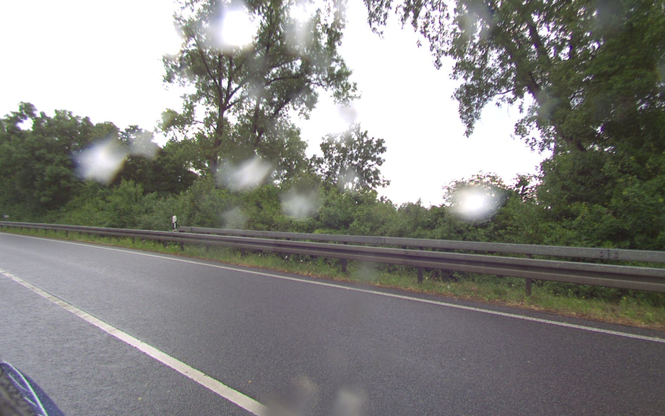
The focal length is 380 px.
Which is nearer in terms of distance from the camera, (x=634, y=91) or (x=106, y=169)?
(x=634, y=91)

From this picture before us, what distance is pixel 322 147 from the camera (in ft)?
141

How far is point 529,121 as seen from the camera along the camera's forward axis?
1350 cm

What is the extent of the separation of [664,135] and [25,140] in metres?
42.9

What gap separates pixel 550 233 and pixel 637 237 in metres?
1.46

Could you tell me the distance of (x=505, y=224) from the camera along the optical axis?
382 inches

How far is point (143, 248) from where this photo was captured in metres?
14.2

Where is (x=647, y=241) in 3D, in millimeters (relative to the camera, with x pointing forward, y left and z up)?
(6868, -5714, -594)

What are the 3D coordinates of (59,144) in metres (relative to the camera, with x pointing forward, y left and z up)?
(32.12, 23.25, 5.29)

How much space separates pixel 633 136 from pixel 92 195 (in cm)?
3207

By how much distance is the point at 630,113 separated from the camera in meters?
8.66

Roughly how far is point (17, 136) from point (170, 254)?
31.0m

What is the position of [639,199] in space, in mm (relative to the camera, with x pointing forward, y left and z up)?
(6933, -5626, 156)

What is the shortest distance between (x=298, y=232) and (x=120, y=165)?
2479cm

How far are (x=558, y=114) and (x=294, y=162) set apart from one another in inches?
857

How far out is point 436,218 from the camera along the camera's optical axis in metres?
10.7

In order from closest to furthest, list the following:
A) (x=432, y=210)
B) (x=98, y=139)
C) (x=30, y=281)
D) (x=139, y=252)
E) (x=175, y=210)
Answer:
(x=30, y=281), (x=432, y=210), (x=139, y=252), (x=175, y=210), (x=98, y=139)

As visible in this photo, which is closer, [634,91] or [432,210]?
[634,91]

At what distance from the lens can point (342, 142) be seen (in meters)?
42.1

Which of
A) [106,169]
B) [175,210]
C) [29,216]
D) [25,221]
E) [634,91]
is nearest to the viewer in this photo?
[634,91]

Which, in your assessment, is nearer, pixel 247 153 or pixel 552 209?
pixel 552 209

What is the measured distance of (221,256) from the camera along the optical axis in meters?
12.6

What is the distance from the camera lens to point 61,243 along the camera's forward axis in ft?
60.9
